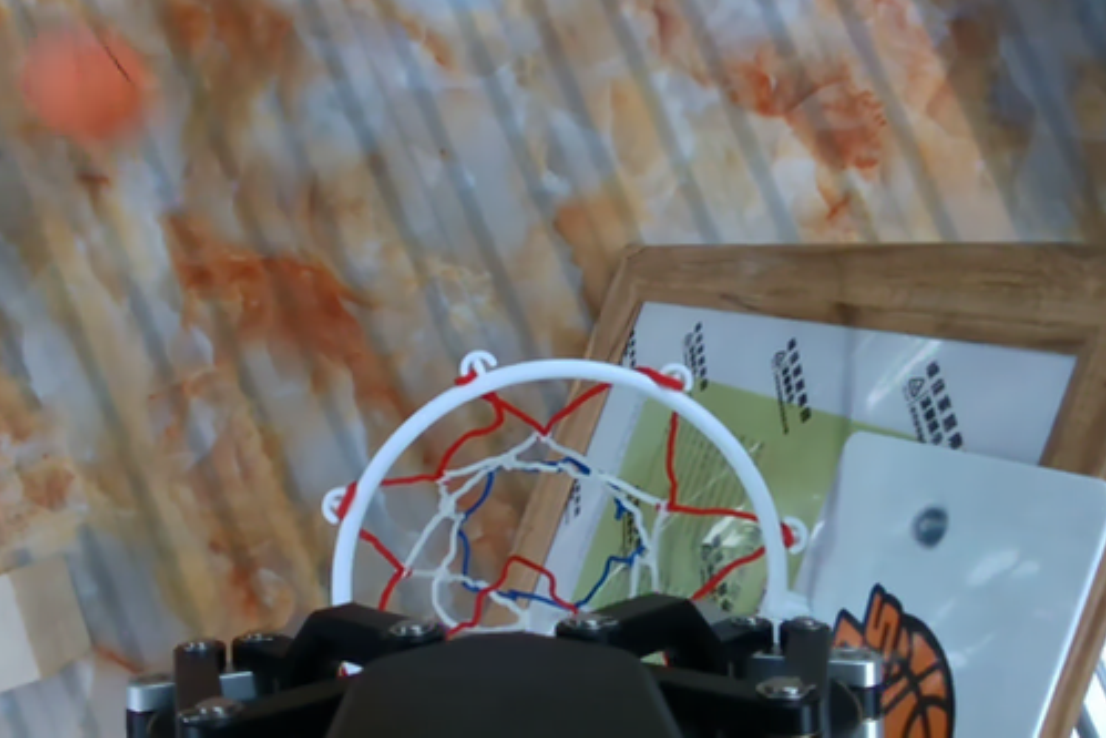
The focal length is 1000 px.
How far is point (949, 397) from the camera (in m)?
0.310
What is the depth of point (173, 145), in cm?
59.0
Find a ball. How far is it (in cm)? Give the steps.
Location: (87, 80)
Opposite edges: (21, 85), (149, 85)
Span in pixels = 149 − 21 = 128 px
Real span ≈ 7.7 cm
Depth = focal length × real span / span in pixels = 1000 × 7.7 / 128 = 60.2 cm
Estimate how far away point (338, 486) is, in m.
0.582
